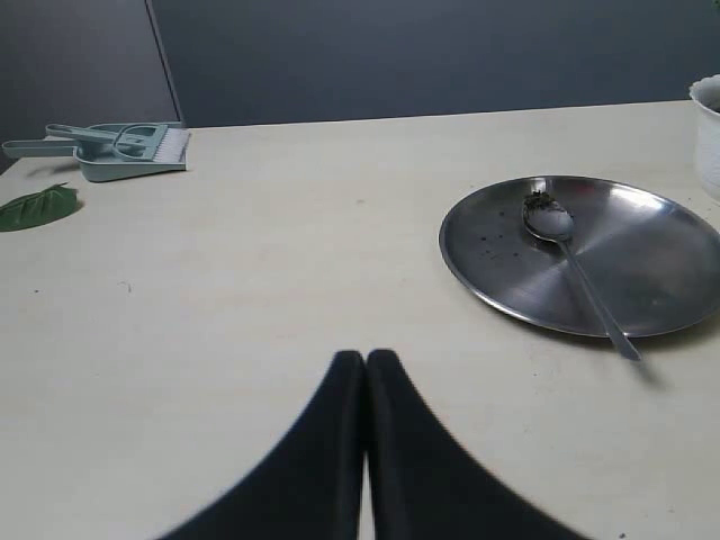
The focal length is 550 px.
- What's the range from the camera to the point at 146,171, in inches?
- 23.1 inches.
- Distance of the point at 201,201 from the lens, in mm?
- 537 millimeters.
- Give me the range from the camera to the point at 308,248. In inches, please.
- 18.2 inches.
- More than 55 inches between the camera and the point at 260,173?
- No.
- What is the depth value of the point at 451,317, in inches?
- 15.0 inches.
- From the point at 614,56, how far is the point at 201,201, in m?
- 0.734 meters.
